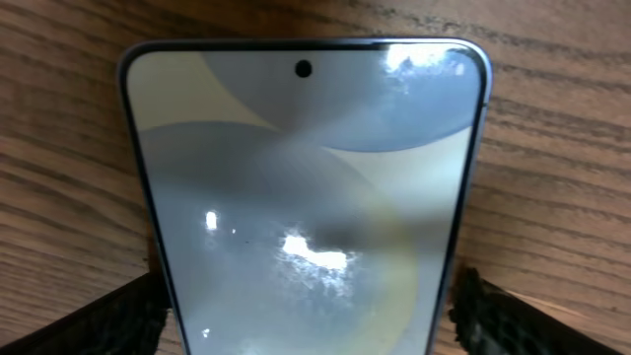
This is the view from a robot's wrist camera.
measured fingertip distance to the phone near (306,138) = 4.9 cm
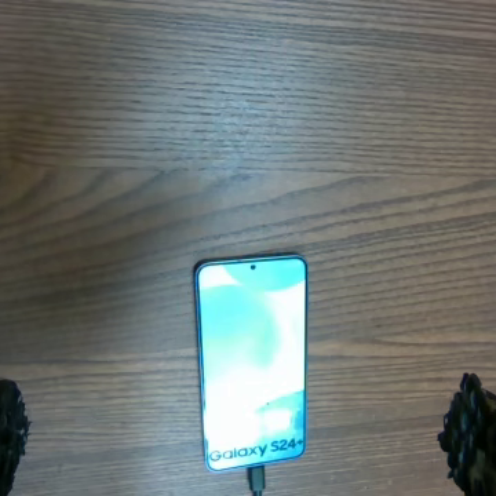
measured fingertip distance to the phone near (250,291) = 19.9 cm
